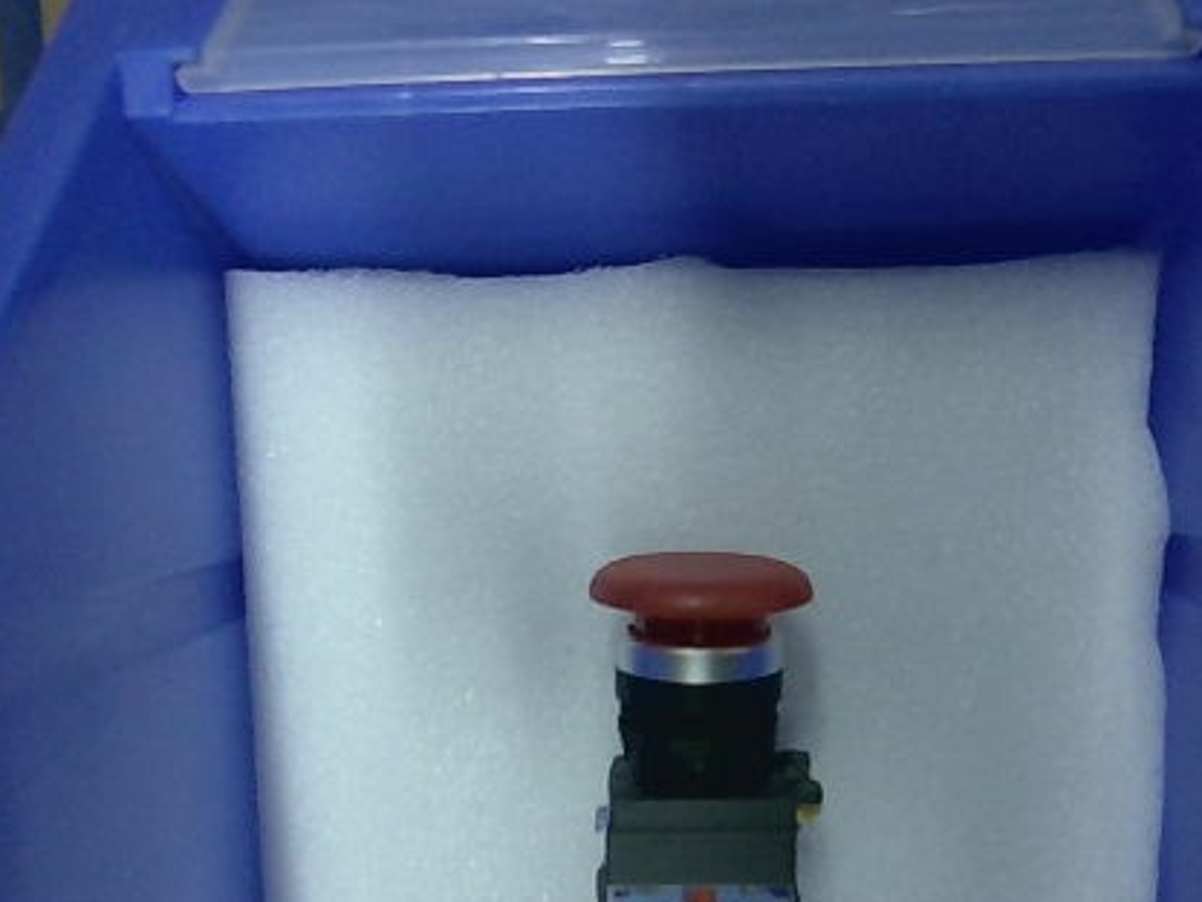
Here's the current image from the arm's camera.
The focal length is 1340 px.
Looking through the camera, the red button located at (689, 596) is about 21.9 cm away.
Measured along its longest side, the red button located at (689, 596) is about 3.6 cm.
